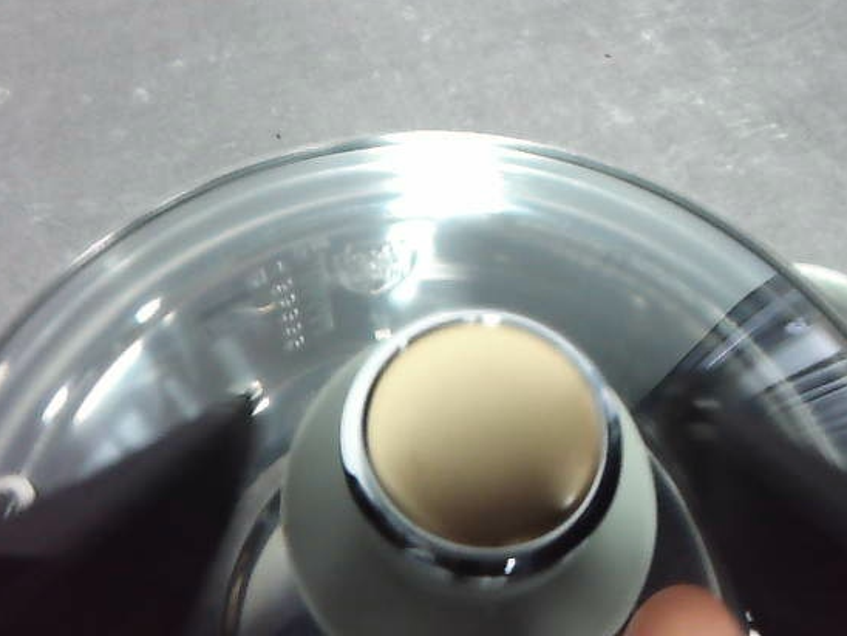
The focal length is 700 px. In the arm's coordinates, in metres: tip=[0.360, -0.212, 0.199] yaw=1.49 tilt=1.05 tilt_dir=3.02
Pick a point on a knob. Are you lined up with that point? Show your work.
Knob: at (483, 434)
Going straight down, the gripper lands at: (472, 434)
Error right in the image ~ 0.001 m
Error up in the image ~ -0.007 m
Image right, in the arm's axes = (cos(yaw), sin(yaw)) = (cos(1.49), sin(1.49)) = (0.081, 0.997)
Image up, in the arm's axes = (-sin(yaw), cos(yaw)) = (-0.997, 0.081)
Move = error right * image right + error up * image up = 0.001 * (0.081, 0.997) + (-0.007) * (-0.997, 0.081) = (0.007, 0.000) m
Goal = tip + move = (0.360, -0.212) + (0.007, 0.000) = (0.367, -0.212) m
Length of the move = sqrt(0.007**2 + 0.000**2) = 0.007 m
Lined up (within 0.02 m)? 0.007 < 0.02, so yes
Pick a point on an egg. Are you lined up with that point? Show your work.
Egg: at (685, 612)
Going straight down, the gripper lands at: (472, 434)
Error right in the image ~ 0.069 m
Error up in the image ~ -0.003 m
Image right, in the arm's axes = (cos(yaw), sin(yaw)) = (cos(1.49), sin(1.49)) = (0.081, 0.997)
Image up, in the arm's axes = (-sin(yaw), cos(yaw)) = (-0.997, 0.081)
Move = error right * image right + error up * image up = 0.069 * (0.081, 0.997) + (-0.003) * (-0.997, 0.081) = (0.009, 0.069) m
Goal = tip + move = (0.360, -0.212) + (0.009, 0.069) = (0.369, -0.143) m
Length of the move = sqrt(0.009**2 + 0.069**2) = 0.070 m
Lined up (within 0.02 m)? 0.070 >= 0.02, so no
